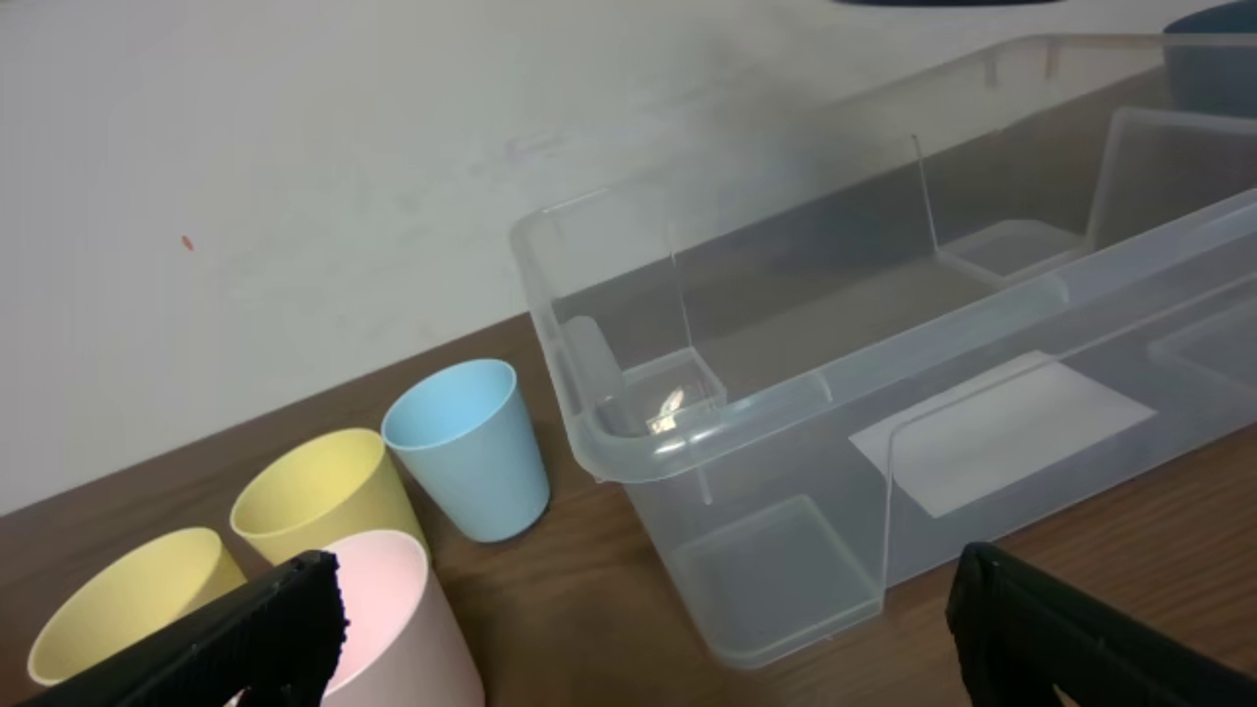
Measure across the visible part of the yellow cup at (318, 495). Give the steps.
Real span ~ 8.2 cm
Endpoints: (234, 508), (401, 483)
Span in the image = sqrt((401 - 234)**2 + (508 - 483)**2) = 169 px
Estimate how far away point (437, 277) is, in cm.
58.7
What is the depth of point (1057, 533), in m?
0.27
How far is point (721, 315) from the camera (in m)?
0.47
